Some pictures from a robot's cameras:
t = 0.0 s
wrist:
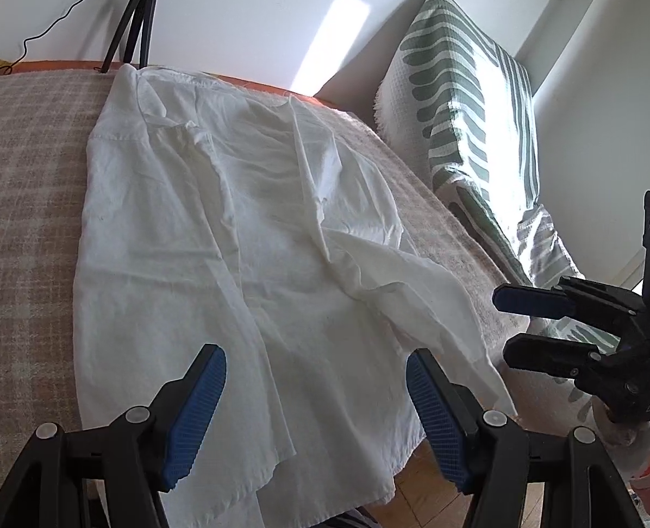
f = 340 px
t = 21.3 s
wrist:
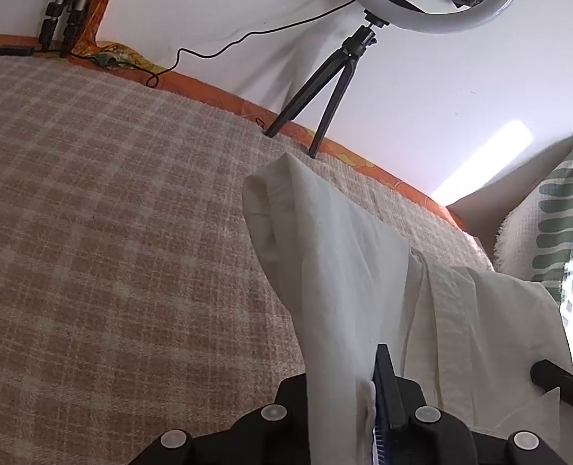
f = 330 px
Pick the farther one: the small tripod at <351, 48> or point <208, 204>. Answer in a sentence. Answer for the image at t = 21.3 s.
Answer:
Seen from the camera, of the small tripod at <351, 48> and point <208, 204> the further one is the small tripod at <351, 48>.
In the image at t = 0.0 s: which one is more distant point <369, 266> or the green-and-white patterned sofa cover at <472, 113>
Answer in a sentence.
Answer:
Of point <369, 266> and the green-and-white patterned sofa cover at <472, 113>, the camera is farther from the green-and-white patterned sofa cover at <472, 113>.
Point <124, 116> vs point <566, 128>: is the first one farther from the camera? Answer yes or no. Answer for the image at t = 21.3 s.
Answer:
no
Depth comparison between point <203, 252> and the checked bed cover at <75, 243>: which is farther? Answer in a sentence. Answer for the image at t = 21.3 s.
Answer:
Between point <203, 252> and the checked bed cover at <75, 243>, the one lying at greater depth is point <203, 252>.
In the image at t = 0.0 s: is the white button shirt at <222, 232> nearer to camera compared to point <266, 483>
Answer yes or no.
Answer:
no
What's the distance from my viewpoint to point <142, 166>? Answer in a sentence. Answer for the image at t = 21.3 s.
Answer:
From the lens, point <142, 166> is about 11.6 inches away.
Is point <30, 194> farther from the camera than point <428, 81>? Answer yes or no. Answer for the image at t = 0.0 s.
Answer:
no
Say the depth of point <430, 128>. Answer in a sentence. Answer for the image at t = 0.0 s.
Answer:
The camera sees point <430, 128> at a depth of 26.3 inches.
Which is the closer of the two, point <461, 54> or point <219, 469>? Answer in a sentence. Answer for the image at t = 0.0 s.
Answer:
Of point <461, 54> and point <219, 469>, the camera is closer to point <219, 469>.
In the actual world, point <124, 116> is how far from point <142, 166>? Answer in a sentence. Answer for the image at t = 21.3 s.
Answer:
The direct distance between point <124, 116> and point <142, 166> works out to 3.5 inches.
